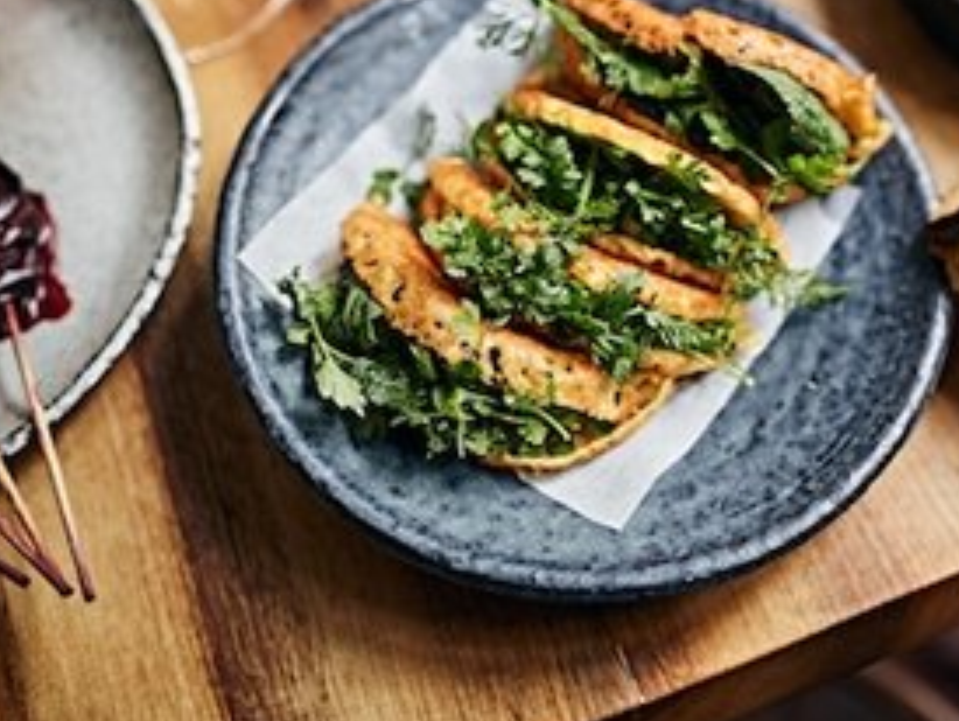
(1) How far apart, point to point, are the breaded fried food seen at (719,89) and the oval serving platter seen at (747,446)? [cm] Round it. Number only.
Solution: 12
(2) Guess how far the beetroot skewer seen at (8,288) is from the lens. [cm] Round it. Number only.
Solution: 83
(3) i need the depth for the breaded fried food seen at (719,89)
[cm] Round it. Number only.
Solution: 84
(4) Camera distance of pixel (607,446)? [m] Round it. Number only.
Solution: 0.80
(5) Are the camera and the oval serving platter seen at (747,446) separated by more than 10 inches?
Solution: yes
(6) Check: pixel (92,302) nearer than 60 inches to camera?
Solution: yes
